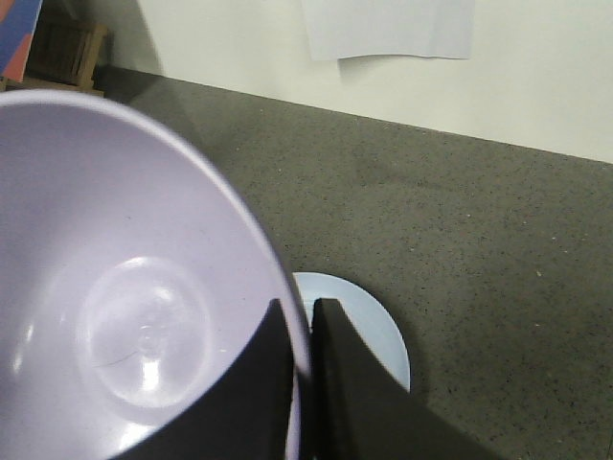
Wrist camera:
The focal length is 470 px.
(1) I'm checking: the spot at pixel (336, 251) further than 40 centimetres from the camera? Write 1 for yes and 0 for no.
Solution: 1
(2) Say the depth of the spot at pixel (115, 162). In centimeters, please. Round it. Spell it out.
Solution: Thirteen centimetres
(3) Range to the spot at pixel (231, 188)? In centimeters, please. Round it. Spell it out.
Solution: Eleven centimetres
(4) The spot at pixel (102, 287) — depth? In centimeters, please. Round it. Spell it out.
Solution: Sixteen centimetres
